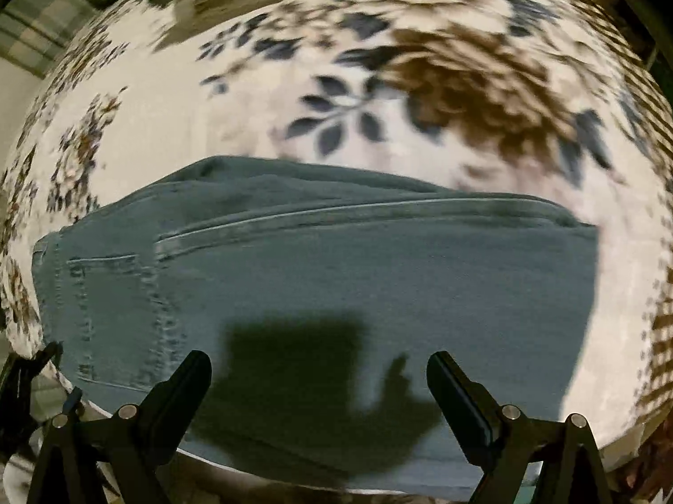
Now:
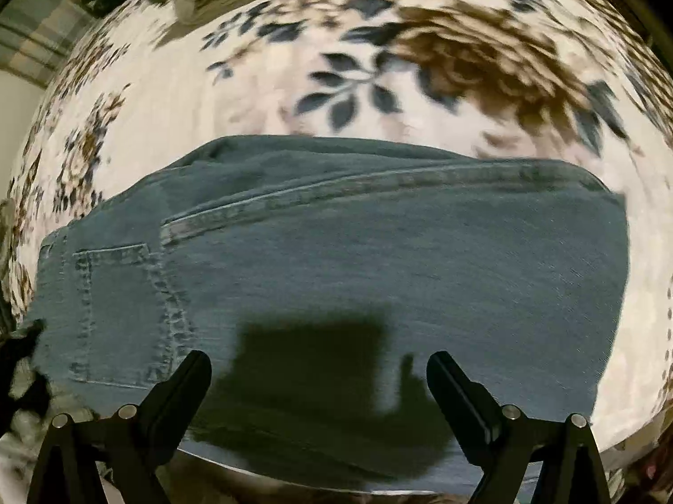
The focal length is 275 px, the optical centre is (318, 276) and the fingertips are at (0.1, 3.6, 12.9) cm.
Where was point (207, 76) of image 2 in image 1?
[202, 89]
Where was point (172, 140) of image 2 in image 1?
[166, 152]
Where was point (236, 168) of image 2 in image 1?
[227, 190]
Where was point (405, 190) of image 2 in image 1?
[382, 221]
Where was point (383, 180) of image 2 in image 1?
[361, 211]
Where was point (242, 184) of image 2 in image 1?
[232, 206]
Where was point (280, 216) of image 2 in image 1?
[266, 239]
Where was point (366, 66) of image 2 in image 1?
[356, 92]
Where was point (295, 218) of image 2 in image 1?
[280, 241]
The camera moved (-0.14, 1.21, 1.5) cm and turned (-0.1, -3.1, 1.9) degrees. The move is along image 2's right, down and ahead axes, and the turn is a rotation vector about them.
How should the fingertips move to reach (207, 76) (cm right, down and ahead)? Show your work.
Match in image 1: (202, 89)
Lens distortion: too large to triangulate
Depth by eye ≈ 19.0 cm
Right of the camera ≈ -10.4 cm
Down from the camera ≈ -18.6 cm
From the fingertips = (right, down, depth) − fingertips = (-10.4, -18.6, 19.0) − (0.1, 3.6, 12.9) = (-10.5, -22.2, 6.1) cm
Between the fingers? no
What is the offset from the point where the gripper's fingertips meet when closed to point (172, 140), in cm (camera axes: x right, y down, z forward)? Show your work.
Match in image 1: (166, 152)
Lens distortion: too large to triangulate
Depth by eye ≈ 19.6 cm
Right of the camera ≈ -12.9 cm
Down from the camera ≈ -12.0 cm
From the fingertips = (right, down, depth) − fingertips = (-12.9, -12.0, 19.6) − (0.1, 3.6, 12.9) = (-13.0, -15.6, 6.7) cm
Between the fingers? no
